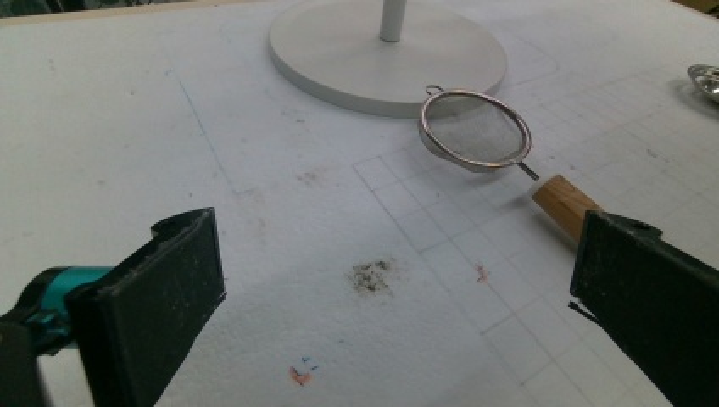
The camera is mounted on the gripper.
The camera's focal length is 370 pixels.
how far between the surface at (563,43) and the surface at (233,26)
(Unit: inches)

13.3 inches

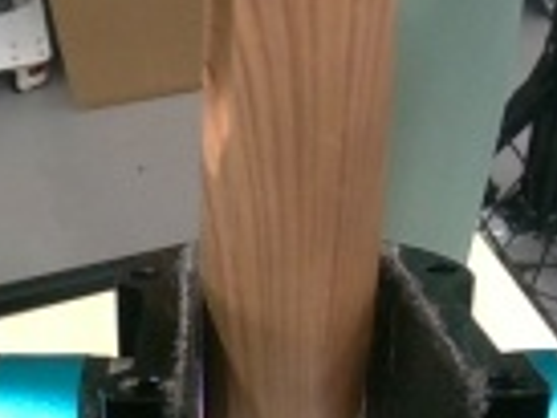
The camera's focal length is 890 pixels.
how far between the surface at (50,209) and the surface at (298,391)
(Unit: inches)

64.3 inches

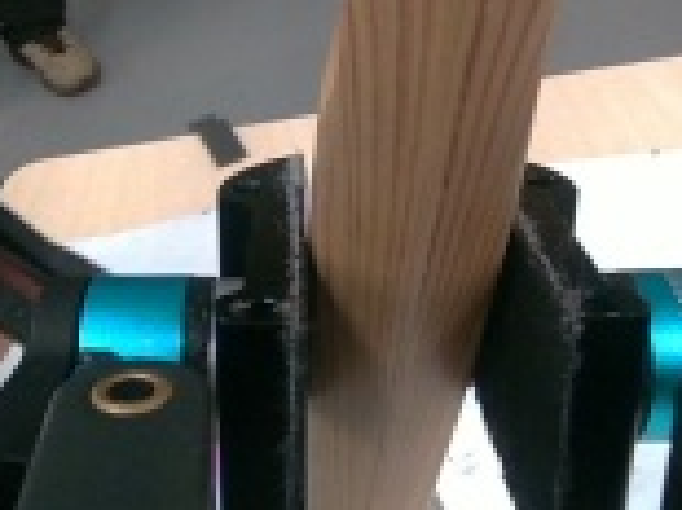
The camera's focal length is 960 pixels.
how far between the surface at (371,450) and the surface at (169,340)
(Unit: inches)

1.5 inches

